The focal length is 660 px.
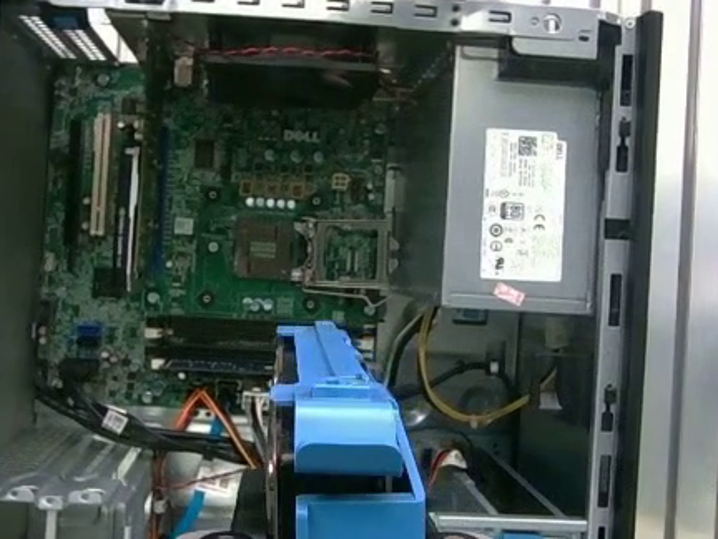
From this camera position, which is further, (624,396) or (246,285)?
(246,285)

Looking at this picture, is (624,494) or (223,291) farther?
(223,291)

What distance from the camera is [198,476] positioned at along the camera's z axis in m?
0.424

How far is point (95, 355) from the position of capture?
45.6 centimetres

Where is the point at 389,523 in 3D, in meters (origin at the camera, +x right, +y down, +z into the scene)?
(0.005, 0.042, 0.112)

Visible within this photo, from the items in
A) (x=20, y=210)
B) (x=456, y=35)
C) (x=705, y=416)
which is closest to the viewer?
(x=456, y=35)

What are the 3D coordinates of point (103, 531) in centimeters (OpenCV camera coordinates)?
(-13.1, 13.5, 32.9)

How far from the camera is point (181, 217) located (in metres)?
0.465

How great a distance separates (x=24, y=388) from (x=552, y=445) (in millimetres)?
347

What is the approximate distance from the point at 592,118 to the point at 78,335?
0.356 meters

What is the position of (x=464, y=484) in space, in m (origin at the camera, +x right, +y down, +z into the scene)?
(0.063, 0.131, 0.415)

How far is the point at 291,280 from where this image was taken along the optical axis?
475 mm

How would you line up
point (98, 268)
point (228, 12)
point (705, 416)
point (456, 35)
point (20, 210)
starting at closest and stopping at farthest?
1. point (228, 12)
2. point (456, 35)
3. point (20, 210)
4. point (98, 268)
5. point (705, 416)

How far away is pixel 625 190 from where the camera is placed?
1.143ft

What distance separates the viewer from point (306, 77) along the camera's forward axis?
1.182ft

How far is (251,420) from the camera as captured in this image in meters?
0.439

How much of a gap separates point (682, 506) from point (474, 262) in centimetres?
32.9

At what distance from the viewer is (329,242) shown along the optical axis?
0.478m

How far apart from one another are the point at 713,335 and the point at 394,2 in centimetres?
38.1

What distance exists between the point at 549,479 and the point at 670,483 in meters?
0.180

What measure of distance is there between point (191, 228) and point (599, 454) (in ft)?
0.965

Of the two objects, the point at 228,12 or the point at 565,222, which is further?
the point at 565,222

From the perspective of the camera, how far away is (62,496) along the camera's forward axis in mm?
324
